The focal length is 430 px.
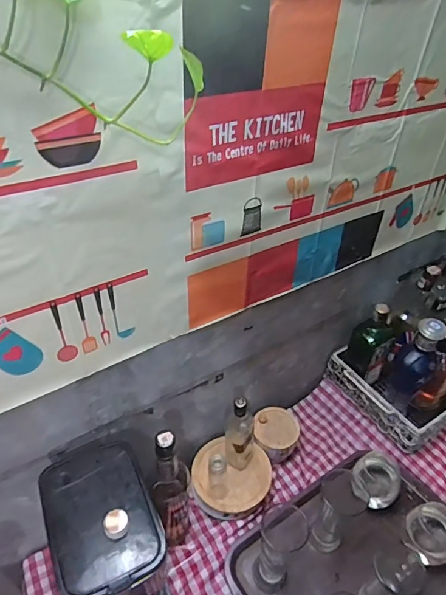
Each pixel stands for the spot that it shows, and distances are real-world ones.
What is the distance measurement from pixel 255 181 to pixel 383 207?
13.07 inches

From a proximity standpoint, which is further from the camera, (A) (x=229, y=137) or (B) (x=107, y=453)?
(B) (x=107, y=453)

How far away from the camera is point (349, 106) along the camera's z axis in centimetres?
61.9

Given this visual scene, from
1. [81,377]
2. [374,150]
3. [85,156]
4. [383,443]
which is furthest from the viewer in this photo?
[383,443]

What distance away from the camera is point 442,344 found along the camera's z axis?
0.86 m

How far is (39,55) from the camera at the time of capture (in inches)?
14.80

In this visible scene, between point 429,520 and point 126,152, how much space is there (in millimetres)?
791

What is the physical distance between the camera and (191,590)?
70.3 centimetres

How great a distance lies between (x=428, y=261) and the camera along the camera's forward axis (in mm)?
1019

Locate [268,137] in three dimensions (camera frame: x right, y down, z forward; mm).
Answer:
(60, -207, 561)

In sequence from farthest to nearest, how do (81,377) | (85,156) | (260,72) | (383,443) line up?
(383,443), (81,377), (260,72), (85,156)

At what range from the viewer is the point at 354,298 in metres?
0.92

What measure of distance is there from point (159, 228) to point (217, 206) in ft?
0.28

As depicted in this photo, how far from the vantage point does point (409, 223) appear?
34.38 inches

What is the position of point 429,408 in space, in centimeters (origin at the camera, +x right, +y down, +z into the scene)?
(46.9, 25.2, 95.5)

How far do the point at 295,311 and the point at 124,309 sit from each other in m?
0.35

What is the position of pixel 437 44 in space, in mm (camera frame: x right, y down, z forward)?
(318, -375, 640)

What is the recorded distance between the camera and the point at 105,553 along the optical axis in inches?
20.70

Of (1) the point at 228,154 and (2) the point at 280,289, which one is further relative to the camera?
(2) the point at 280,289

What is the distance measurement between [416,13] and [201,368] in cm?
61.4

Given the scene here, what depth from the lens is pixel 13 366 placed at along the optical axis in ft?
1.74

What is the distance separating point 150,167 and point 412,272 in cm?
75.7

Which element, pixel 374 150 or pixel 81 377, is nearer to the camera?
pixel 81 377
